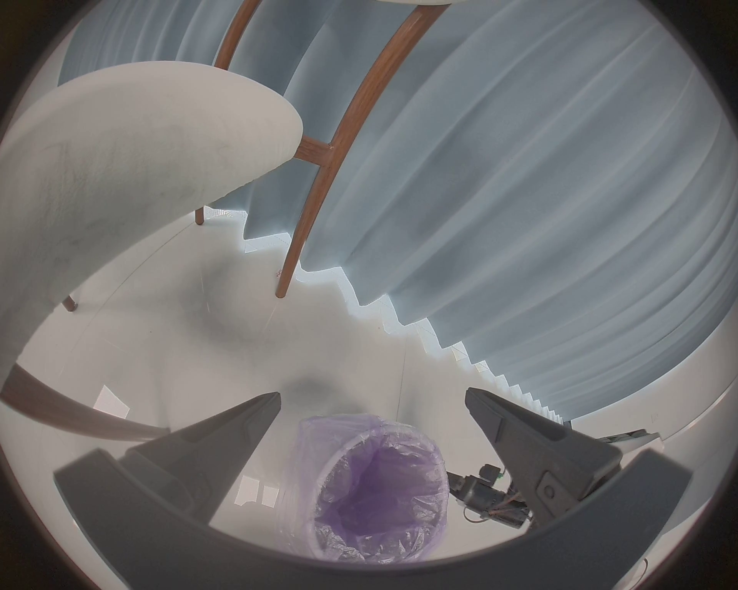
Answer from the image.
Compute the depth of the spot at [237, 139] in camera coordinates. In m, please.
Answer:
The spot at [237, 139] sits about 0.08 metres away.
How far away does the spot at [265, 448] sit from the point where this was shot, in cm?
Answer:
31 centimetres or so.
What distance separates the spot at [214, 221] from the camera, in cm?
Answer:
It's roughly 50 centimetres from the lens.
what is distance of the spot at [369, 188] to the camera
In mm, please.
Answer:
That's 398 millimetres.
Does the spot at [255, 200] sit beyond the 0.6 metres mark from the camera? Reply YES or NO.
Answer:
NO
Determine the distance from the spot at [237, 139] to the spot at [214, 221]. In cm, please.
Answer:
Straight line: 60 centimetres.
